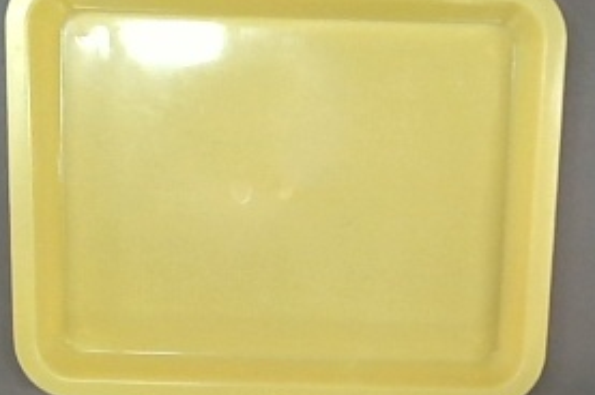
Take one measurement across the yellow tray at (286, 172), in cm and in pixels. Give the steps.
True size: about 33.2 cm
Edges: (11, 179), (554, 194)
Apparent size = sqrt((554 - 11)^2 + (194 - 179)^2) = 543 px
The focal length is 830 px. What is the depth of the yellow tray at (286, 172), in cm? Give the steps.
Distance from the camera = focal length * true size / apparent size = 830 * 33.2 / 543 = 50.7 cm
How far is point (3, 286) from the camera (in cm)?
54.2
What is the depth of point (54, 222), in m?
0.529
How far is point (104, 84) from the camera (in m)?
0.523
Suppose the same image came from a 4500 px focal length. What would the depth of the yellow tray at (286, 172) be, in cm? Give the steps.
Distance from the camera = focal length * true size / apparent size = 4500 * 33.2 / 543 = 275.1 cm
